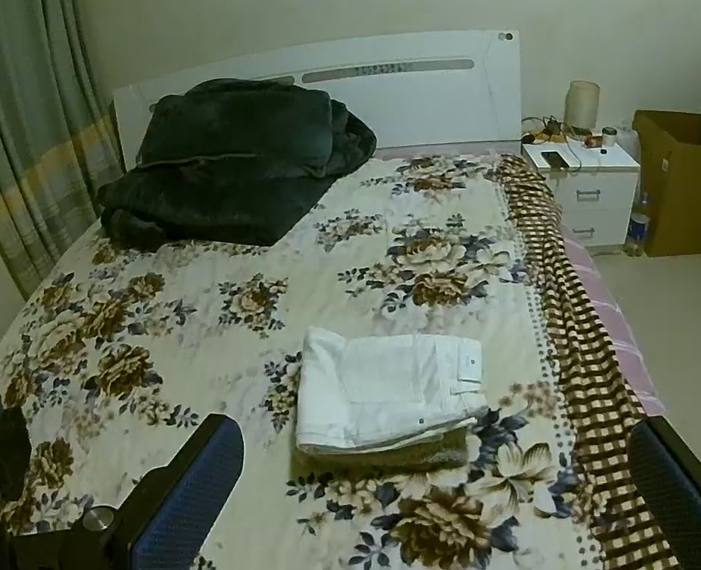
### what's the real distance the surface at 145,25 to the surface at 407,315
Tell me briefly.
Around 1.77m, point to point.

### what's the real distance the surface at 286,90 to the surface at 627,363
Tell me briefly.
Around 1.52m, point to point.

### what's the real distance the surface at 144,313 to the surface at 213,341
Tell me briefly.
Around 0.28m, point to point.

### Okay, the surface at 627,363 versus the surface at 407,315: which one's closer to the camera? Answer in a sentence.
The surface at 627,363 is closer to the camera.

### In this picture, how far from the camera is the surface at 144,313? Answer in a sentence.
It's about 1.20m away.

